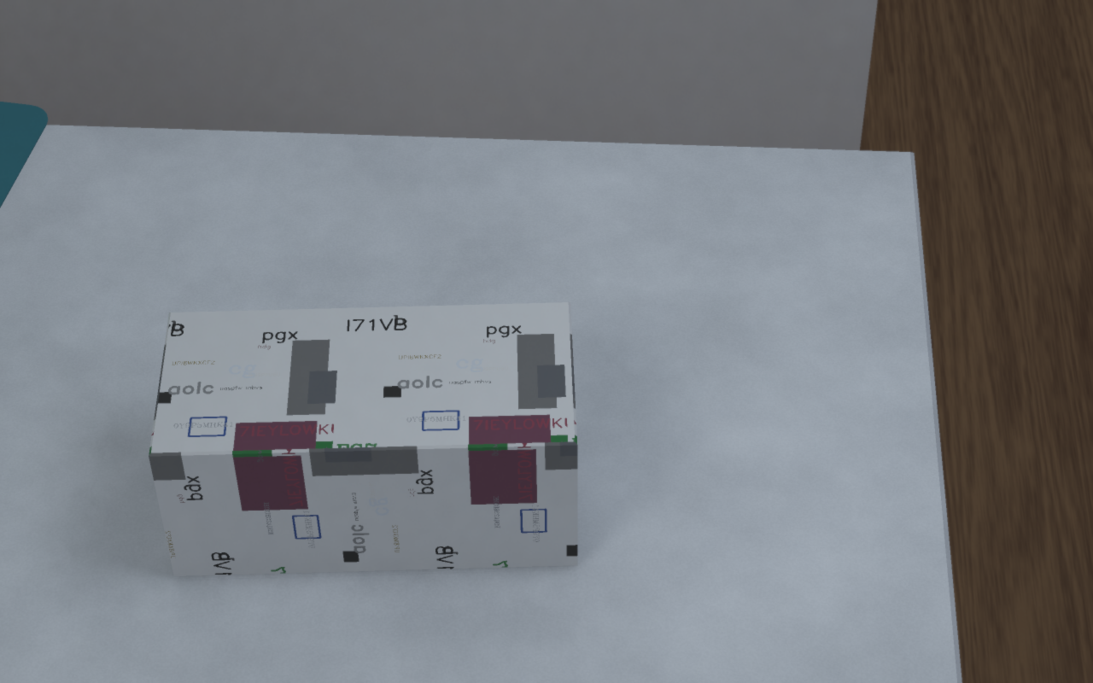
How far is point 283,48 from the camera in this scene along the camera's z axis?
4.172 feet

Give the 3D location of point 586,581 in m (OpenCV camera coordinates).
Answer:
(0.014, 0.085, 0.760)

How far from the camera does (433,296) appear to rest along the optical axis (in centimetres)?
86.5

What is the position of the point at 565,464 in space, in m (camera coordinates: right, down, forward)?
(0.007, 0.041, 0.726)

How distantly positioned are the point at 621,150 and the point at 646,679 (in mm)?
280

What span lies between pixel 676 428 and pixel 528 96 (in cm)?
51.0

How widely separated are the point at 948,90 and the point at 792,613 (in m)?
1.589

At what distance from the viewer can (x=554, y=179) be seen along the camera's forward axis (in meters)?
0.915

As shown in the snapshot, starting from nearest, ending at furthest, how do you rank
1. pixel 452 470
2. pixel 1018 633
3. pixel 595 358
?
pixel 452 470, pixel 595 358, pixel 1018 633

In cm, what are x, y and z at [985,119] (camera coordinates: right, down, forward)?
(45.6, -23.1, 222.7)

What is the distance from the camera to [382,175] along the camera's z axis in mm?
918

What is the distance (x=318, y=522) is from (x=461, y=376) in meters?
0.071

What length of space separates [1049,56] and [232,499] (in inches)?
68.16

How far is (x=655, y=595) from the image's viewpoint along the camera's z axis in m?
0.756

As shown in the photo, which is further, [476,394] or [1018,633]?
[1018,633]

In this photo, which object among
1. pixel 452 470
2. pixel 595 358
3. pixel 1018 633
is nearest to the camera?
pixel 452 470

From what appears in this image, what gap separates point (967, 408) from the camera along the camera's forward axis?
193.6 centimetres

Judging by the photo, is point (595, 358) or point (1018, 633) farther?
point (1018, 633)

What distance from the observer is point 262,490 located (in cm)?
73.2

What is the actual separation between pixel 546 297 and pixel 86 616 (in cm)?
22.7

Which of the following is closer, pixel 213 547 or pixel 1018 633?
pixel 213 547

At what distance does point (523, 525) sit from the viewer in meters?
0.748

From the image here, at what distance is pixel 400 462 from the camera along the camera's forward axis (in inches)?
28.48
